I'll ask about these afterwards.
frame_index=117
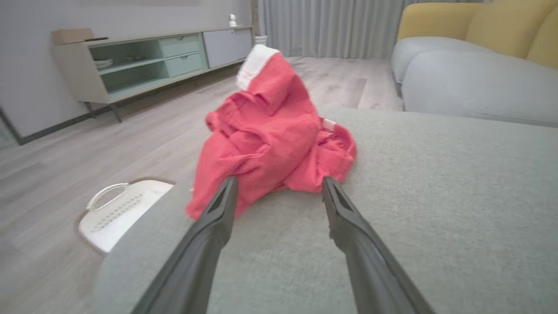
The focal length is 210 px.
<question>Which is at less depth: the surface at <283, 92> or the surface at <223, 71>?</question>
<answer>surface at <283, 92></answer>
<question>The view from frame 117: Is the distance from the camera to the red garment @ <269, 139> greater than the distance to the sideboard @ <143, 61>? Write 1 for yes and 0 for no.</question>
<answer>0</answer>
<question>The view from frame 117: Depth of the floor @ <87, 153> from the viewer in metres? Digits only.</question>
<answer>1.141</answer>
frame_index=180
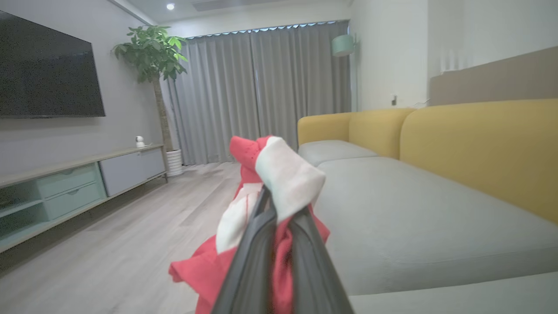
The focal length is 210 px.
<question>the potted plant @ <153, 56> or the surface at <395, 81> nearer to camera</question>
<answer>surface at <395, 81></answer>
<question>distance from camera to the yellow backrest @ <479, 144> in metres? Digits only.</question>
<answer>0.840</answer>
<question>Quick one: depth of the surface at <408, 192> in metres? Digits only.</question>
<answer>0.793</answer>
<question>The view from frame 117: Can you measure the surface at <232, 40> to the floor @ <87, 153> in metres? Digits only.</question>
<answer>1.865</answer>
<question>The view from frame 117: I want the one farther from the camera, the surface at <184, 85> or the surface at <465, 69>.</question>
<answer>surface at <184, 85></answer>
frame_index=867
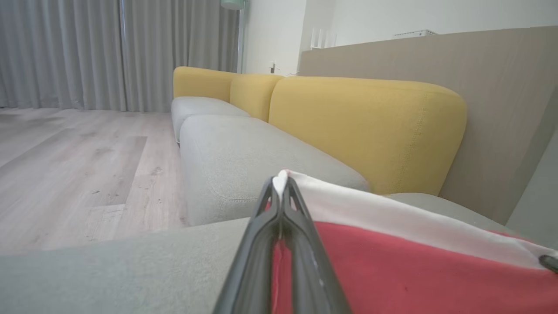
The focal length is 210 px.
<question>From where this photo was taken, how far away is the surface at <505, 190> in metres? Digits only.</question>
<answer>0.676</answer>
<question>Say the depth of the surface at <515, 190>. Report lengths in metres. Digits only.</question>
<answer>0.675</answer>
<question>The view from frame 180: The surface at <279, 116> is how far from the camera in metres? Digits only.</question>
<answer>3.601</answer>
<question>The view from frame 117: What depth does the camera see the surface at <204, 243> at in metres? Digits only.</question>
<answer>0.071</answer>
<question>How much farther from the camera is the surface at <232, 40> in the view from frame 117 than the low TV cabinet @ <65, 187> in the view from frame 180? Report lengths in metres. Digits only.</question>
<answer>0.911</answer>
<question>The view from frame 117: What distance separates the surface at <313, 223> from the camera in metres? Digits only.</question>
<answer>0.199</answer>
